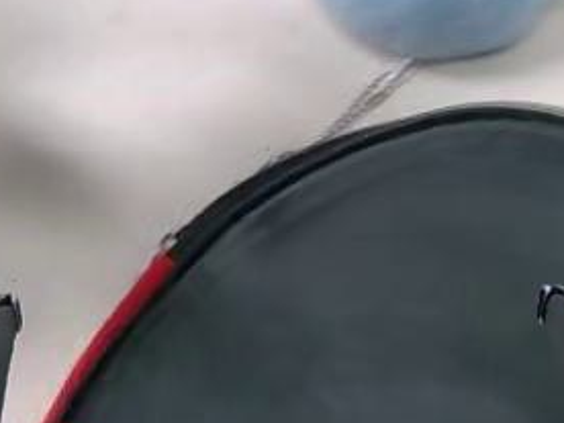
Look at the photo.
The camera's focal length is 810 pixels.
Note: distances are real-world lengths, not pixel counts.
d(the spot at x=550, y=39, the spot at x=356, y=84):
7cm.
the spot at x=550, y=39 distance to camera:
30cm.
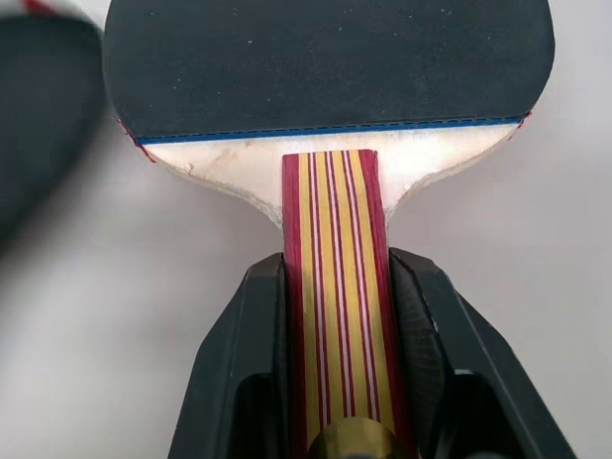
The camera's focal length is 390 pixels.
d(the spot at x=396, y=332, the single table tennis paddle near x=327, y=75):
8cm.
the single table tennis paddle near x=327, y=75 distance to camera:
11cm.
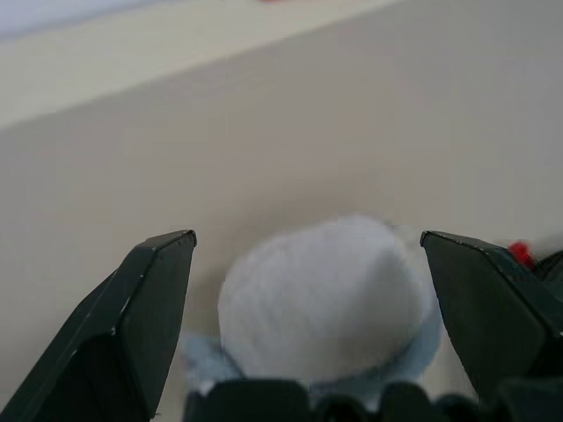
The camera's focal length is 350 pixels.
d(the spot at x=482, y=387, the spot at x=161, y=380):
7cm.
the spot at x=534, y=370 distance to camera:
6cm.
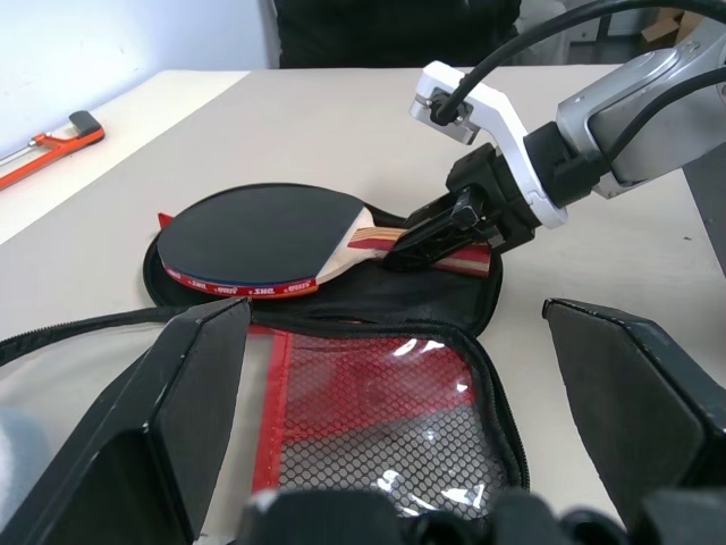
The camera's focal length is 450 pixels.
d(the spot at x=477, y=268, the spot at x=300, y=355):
14cm.
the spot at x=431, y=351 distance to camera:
25cm.
